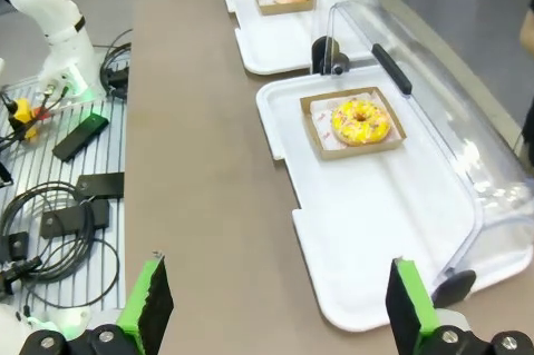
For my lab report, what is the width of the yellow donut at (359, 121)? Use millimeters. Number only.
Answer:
93
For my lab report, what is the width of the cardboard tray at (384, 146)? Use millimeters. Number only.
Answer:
151
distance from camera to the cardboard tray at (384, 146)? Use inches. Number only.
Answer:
23.8
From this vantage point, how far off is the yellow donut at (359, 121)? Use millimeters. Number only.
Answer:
627
